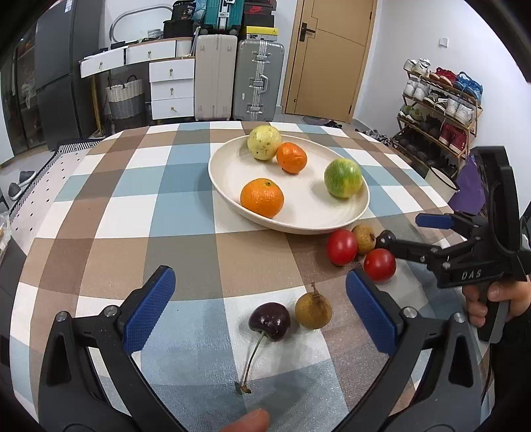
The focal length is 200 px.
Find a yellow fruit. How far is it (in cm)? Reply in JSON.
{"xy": [265, 138], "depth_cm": 29.5}
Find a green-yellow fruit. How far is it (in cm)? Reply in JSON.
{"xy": [342, 178], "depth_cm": 24.9}
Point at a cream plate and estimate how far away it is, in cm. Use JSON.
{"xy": [232, 173], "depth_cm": 28.8}
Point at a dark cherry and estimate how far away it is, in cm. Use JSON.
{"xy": [269, 321], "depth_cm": 13.0}
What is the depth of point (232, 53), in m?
1.245
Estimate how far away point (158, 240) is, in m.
0.193
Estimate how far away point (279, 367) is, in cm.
11.8
